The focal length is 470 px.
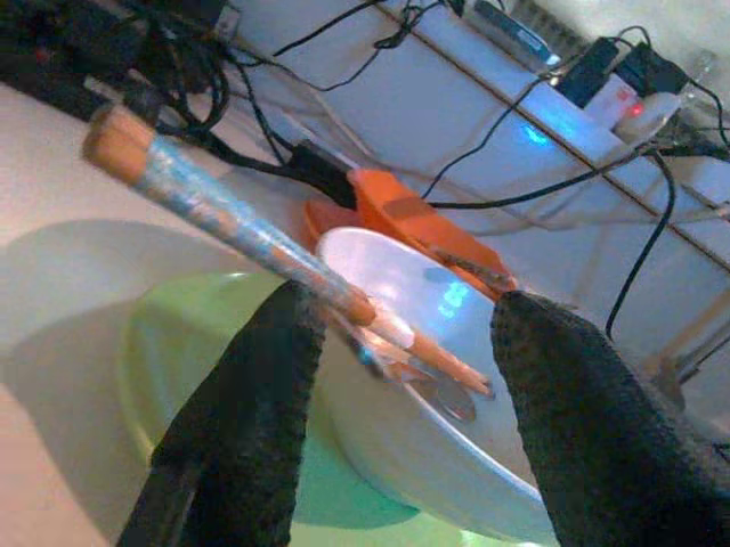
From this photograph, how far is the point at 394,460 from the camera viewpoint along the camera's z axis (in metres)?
0.144

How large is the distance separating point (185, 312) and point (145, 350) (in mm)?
34

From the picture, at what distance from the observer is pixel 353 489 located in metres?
0.168

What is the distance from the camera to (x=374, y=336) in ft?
0.486

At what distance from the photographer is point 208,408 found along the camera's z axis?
6.4 centimetres

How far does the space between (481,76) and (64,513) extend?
1.670ft

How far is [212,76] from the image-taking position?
386 mm

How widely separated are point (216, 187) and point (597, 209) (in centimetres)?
51.7

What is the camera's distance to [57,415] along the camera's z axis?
137 mm

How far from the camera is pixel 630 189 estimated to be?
505mm

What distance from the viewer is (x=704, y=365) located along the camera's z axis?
1.921 feet

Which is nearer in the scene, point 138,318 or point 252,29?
point 138,318

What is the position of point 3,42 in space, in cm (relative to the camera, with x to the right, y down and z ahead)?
(-21.9, -13.9, 27.7)

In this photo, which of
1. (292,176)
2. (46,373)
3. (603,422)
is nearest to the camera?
(603,422)

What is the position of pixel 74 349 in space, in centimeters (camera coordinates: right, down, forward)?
(-10.1, 2.6, 15.8)

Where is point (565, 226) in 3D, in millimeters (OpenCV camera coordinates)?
(227, -54, 530)

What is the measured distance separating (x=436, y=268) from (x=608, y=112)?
0.421 m

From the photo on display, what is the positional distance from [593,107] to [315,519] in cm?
56.1

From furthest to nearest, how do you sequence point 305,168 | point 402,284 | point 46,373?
point 305,168
point 402,284
point 46,373

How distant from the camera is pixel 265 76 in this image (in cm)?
53.4

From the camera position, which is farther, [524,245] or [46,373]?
[524,245]

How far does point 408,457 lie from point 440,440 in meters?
0.017
